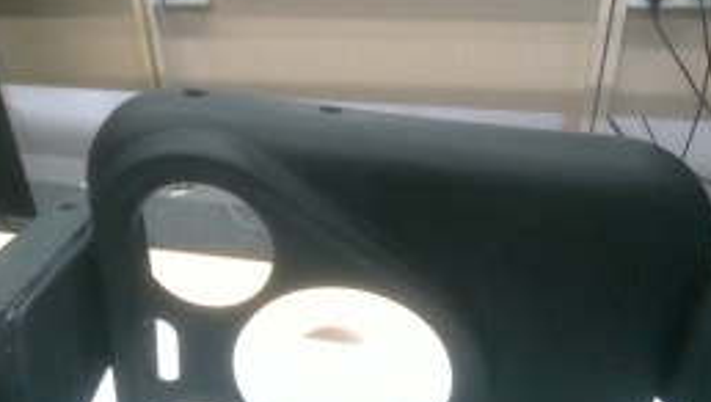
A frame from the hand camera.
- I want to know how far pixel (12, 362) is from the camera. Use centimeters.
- 6.5 cm.
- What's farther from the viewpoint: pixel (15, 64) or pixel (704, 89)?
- Pixel (15, 64).
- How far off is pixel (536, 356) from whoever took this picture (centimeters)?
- 8.1 cm.
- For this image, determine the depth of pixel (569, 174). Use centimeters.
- 7.3 cm.
